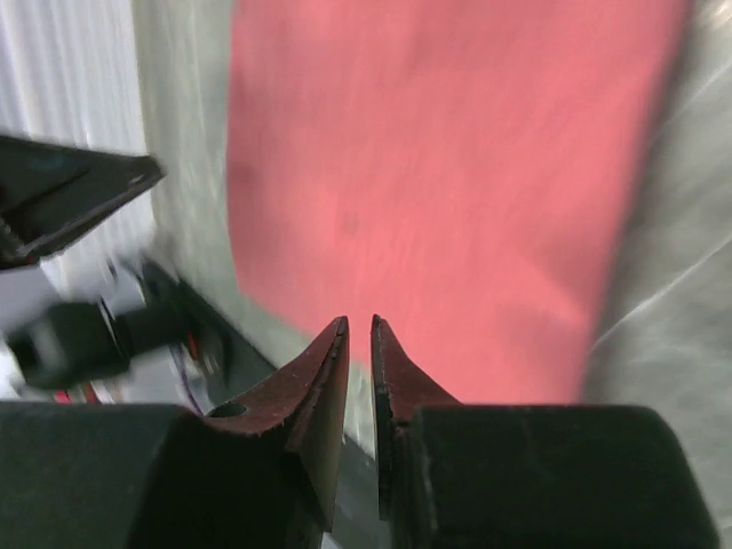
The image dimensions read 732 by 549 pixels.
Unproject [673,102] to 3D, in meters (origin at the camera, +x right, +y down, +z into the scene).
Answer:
(0.097, -0.055, 0.145)

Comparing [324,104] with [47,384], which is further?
[47,384]

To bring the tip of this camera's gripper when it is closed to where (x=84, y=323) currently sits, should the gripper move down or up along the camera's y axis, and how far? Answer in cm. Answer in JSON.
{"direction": "down", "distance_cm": 2.8}

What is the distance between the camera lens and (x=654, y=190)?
155 millimetres

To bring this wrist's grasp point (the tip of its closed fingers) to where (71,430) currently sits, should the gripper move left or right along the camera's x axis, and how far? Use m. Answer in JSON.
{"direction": "left", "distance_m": 0.017}

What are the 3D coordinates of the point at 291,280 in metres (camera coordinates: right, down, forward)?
(-0.063, 0.006, 0.337)

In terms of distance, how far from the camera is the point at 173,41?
370mm

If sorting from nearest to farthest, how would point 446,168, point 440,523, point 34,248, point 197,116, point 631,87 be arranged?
point 440,523 < point 631,87 < point 446,168 < point 34,248 < point 197,116

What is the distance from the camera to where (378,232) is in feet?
0.85

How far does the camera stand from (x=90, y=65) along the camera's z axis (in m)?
0.50

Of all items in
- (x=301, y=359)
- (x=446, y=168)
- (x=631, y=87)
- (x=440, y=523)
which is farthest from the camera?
(x=446, y=168)

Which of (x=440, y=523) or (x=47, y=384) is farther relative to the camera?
(x=47, y=384)

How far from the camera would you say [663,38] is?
5.61 inches

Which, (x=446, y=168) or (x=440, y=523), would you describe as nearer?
(x=440, y=523)

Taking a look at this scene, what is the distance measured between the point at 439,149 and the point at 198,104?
0.25 meters

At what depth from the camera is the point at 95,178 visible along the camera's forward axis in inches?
9.79

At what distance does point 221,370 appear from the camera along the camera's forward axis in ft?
1.49

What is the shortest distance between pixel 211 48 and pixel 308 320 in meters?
0.22

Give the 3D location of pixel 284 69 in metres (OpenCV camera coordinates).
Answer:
(-0.057, -0.127, 0.279)

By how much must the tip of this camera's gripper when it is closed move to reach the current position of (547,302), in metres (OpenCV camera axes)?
(0.080, -0.005, 0.045)

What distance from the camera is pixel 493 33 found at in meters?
0.18

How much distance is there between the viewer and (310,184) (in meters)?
0.29

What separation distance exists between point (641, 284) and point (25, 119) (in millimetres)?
665

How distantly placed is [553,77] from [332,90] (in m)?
0.13

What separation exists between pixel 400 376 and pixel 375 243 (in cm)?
17.2

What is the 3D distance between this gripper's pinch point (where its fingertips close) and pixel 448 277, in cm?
9.2

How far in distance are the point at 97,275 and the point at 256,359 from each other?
0.25m
